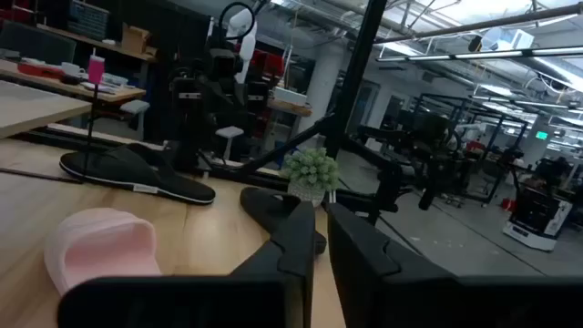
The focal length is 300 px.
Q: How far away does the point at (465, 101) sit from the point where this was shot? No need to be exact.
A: Somewhere near 4.92 m.
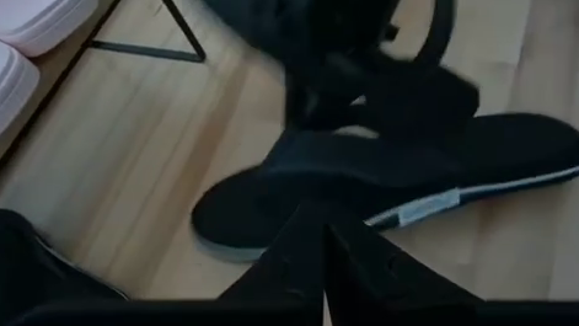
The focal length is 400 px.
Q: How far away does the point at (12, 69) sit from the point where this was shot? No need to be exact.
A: Somewhere near 0.26 m.
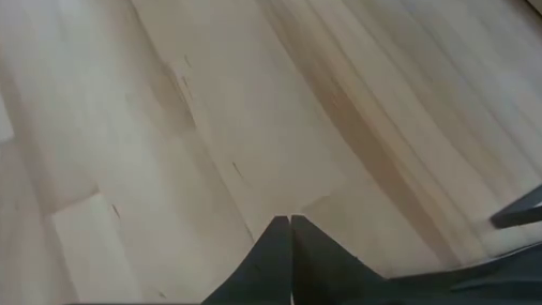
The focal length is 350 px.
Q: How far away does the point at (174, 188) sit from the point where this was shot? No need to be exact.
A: Somewhere near 0.28 m.
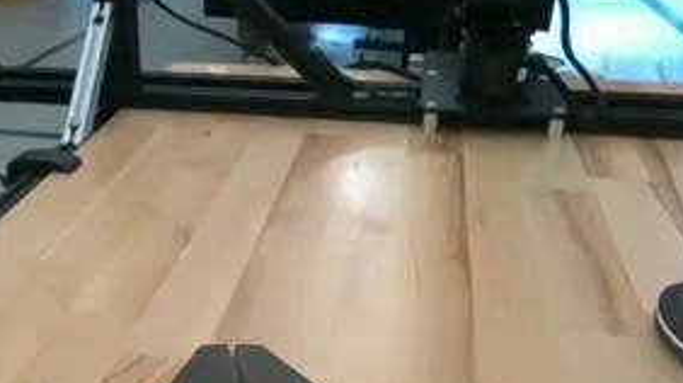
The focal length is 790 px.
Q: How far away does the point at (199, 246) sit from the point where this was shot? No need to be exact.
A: Somewhere near 0.53 m.
